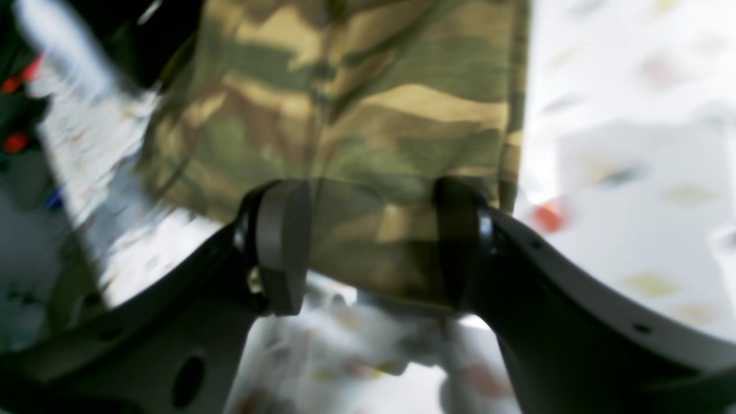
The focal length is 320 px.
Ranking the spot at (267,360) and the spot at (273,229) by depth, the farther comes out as the spot at (267,360).
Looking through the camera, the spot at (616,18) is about 11.0 centimetres away.
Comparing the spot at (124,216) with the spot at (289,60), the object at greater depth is the spot at (124,216).
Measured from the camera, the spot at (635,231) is 9.7 centimetres away.
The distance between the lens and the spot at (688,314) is 8.8 centimetres.
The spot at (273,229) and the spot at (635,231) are 10.8 centimetres apart.
